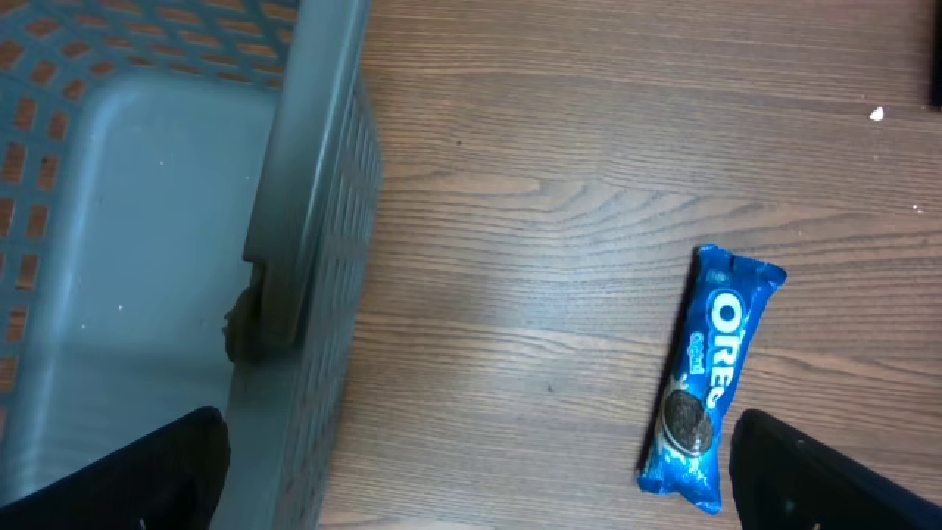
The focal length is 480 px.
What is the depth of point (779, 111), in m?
0.403
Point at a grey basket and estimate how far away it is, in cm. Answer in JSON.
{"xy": [187, 134], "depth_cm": 38.8}
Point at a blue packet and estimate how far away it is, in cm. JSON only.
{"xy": [738, 281], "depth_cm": 36.4}
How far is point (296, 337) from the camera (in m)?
0.153
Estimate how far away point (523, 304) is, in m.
0.395
